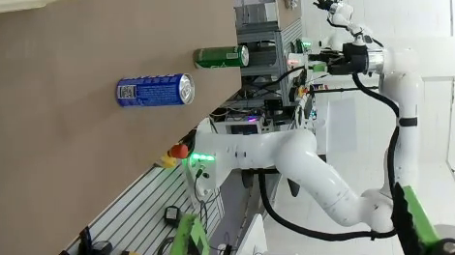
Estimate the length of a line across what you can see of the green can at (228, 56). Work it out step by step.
Actual size ~ 13.8 cm
Endpoints: (194, 58), (248, 56)
Size in the image = sqrt((248 - 194)**2 + (58 - 56)**2) = 54 px
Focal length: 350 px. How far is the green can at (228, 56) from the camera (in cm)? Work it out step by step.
Distance from the camera = focal length * actual size / size in the image = 350 * 13.8 / 54 = 89.4 cm
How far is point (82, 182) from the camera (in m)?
0.474
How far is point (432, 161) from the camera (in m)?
4.483
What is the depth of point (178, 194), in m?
1.024
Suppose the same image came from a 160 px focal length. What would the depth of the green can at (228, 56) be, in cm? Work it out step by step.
Distance from the camera = focal length * actual size / size in the image = 160 * 13.8 / 54 = 40.9 cm
